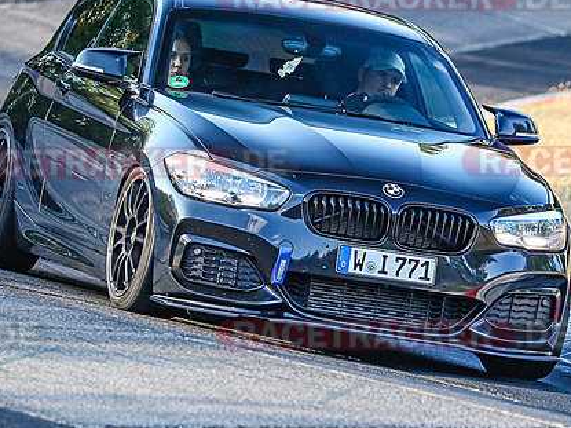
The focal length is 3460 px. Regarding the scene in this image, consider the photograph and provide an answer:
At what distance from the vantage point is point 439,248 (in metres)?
15.7

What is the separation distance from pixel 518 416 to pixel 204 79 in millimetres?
4041

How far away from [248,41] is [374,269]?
277cm

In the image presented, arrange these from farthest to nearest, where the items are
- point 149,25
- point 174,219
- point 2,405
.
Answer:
1. point 149,25
2. point 174,219
3. point 2,405

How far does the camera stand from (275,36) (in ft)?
59.1

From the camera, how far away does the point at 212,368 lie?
1393 centimetres

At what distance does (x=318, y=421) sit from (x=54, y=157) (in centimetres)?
586

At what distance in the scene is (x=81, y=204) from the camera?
57.6ft

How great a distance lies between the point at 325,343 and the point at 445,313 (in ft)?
1.89

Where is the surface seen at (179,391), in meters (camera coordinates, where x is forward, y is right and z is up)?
(13.15, -0.40, -0.67)

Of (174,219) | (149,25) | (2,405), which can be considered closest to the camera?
(2,405)

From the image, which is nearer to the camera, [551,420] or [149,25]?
[551,420]

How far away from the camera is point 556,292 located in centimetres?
1639

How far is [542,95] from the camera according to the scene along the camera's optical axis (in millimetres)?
35118

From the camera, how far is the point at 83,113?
1805 centimetres

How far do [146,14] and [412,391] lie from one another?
4639mm

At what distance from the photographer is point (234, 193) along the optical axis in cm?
1544

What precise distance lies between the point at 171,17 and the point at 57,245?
4.42 ft

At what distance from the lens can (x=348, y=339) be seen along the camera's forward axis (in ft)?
52.2

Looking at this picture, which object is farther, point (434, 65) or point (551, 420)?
point (434, 65)

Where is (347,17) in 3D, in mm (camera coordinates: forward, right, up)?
(18946, 339, 1078)

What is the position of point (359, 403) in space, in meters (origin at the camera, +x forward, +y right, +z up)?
(13.56, 0.29, -0.74)

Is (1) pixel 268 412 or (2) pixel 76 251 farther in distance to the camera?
(2) pixel 76 251
